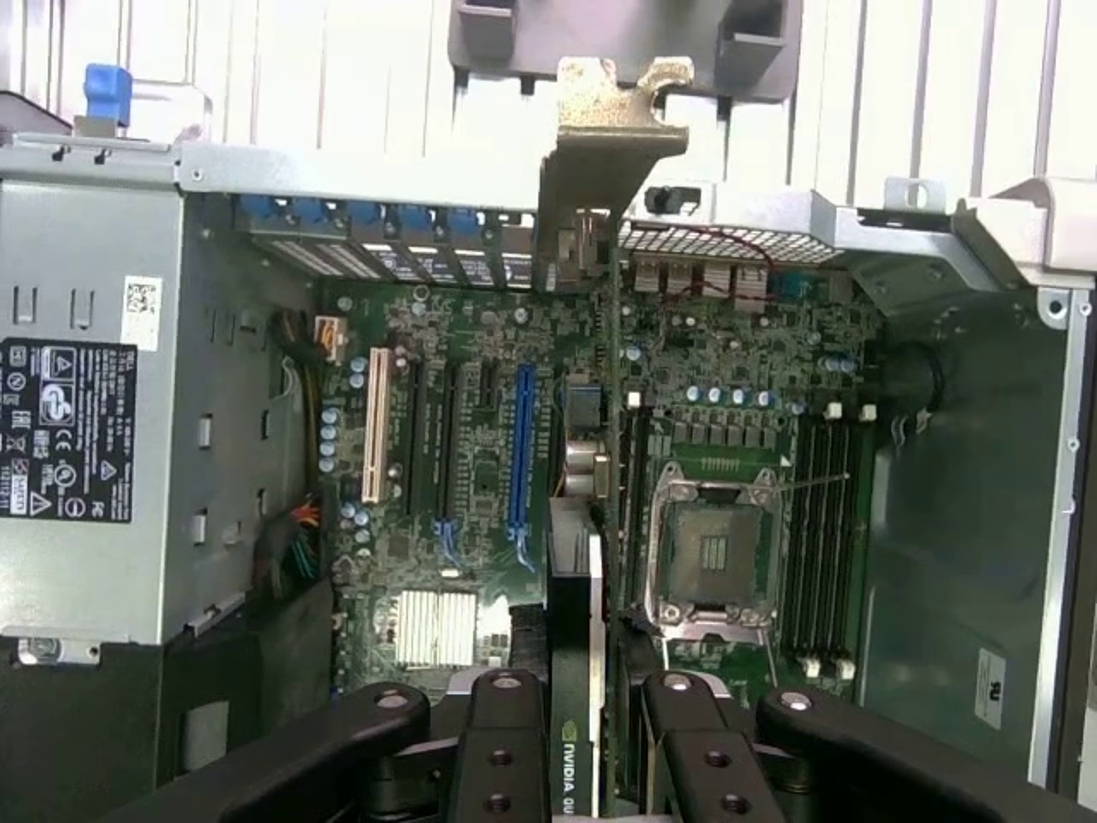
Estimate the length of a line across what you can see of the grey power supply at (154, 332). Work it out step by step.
Real span ≈ 17.5 cm
Endpoints: (154, 151), (154, 643)
Apparent span = 643 − 151 = 492 px
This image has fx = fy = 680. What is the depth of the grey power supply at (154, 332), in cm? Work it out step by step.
Distance = focal length × real span / apparent span = 680 × 17.5 / 492 = 24.2 cm
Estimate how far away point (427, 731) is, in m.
0.102
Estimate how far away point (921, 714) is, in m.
0.333
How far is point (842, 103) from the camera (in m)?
0.408
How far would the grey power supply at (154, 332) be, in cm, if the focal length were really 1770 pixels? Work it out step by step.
Distance = focal length × real span / apparent span = 1770 × 17.5 / 492 = 63.0 cm
